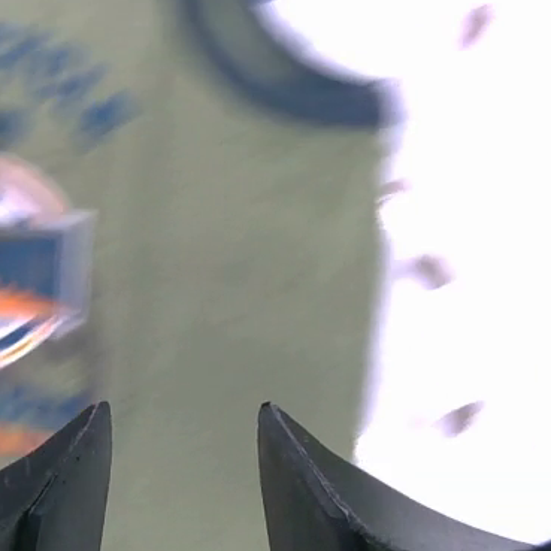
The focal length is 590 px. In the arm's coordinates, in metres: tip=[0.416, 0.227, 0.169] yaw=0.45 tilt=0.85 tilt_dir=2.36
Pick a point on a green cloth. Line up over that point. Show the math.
Green cloth: at (238, 259)
Going straight down, the gripper lands at: (296, 357)
Error right in the picture ≈ -0.029 m
Error up in the picture ≈ 0.048 m
Picture right, in the arm's axes = (cos(yaw), sin(yaw)) = (cos(0.45), sin(0.45)) = (0.900, 0.435)
Picture up, in the arm's axes = (-sin(yaw), cos(yaw)) = (-0.435, 0.900)
Move = error right × picture right + error up × picture up = -0.029 × (0.900, 0.435) + 0.048 × (-0.435, 0.900) = (-0.047, 0.031) m
Goal = tip + move = (0.416, 0.227) + (-0.047, 0.031) = (0.369, 0.258) m
Length of the move = √((-0.047)² + 0.031²) = 0.056 m
Lined up already (within 0.02 m)? 0.056 ≥ 0.02, so no
